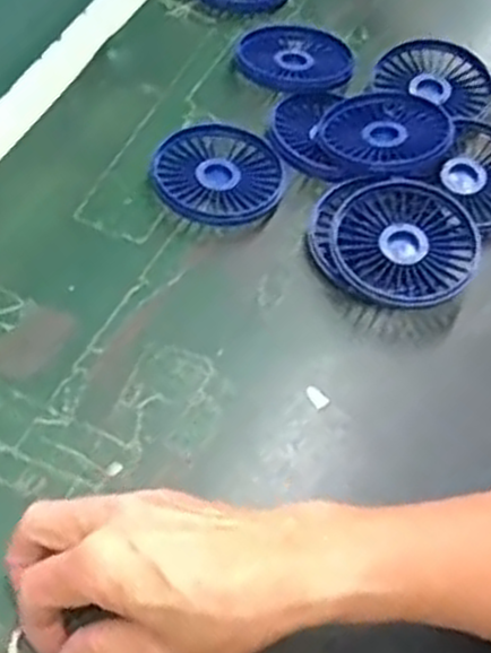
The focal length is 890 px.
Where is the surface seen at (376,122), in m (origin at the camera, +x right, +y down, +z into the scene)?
(0.089, -0.140, 0.607)

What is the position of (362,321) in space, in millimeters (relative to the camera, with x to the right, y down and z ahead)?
(70, -4, 551)

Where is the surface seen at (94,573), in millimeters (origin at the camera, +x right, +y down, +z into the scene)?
(-63, 102, 378)

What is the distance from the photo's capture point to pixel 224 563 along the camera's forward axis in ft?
1.244

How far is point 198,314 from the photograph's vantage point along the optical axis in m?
0.538

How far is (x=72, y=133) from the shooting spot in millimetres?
599

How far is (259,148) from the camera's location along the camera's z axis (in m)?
0.596

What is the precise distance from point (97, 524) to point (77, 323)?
0.534 ft

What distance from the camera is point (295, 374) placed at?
52.2 cm

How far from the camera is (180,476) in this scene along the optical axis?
18.98 inches

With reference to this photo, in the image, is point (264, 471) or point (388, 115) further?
point (388, 115)

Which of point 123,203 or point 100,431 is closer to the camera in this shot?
point 100,431

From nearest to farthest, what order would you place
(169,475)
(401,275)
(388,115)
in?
(169,475) → (401,275) → (388,115)

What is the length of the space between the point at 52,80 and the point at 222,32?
142 mm

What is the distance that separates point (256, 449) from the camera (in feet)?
1.632

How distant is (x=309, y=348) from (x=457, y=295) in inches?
3.90

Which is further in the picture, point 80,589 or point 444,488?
point 444,488

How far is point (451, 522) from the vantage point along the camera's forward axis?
0.396m

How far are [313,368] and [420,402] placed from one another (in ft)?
0.213

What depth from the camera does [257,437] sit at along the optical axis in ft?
1.644

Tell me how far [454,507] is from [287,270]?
202 millimetres

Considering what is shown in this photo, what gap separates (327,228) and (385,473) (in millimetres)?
156

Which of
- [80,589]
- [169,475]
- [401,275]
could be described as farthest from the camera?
[401,275]
